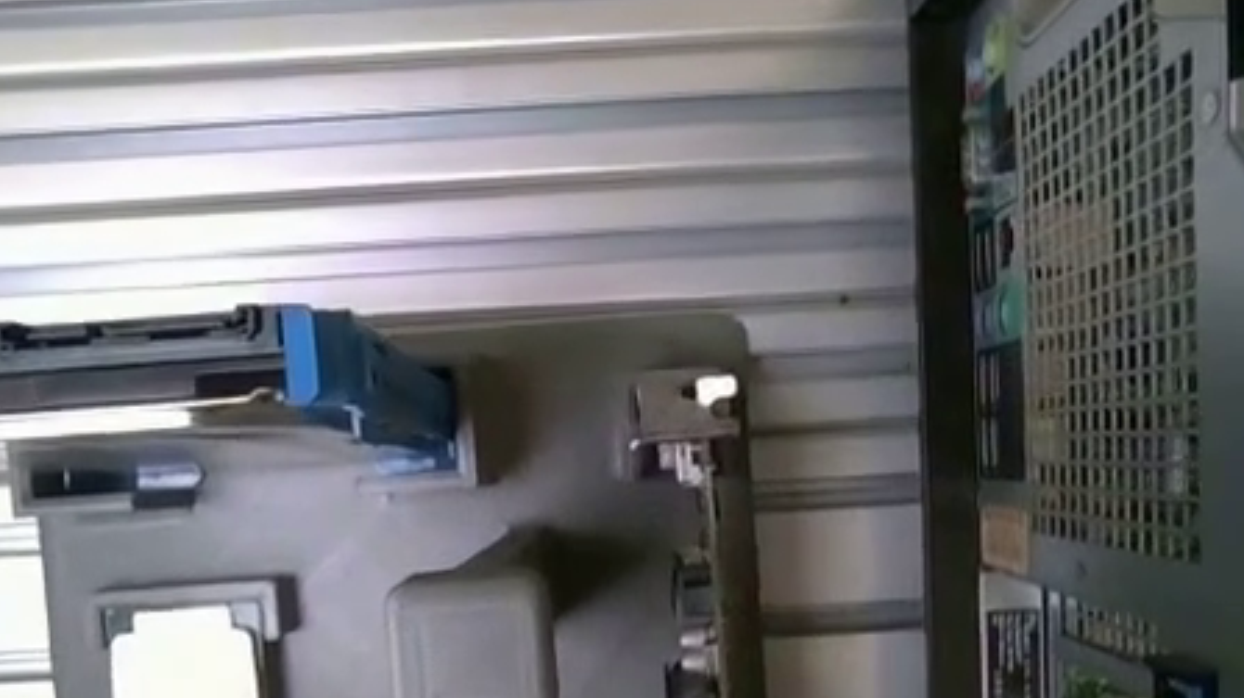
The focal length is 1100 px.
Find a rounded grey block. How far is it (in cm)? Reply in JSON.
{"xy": [477, 652], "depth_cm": 19.4}
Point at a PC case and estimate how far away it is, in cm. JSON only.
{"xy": [1142, 390], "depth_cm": 21.7}
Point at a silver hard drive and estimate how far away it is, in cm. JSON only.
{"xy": [112, 376], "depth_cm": 18.0}
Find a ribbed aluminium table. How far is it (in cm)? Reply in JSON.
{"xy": [363, 109], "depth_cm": 33.5}
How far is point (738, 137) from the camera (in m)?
0.335
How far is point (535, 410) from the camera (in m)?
0.333
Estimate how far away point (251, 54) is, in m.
0.334
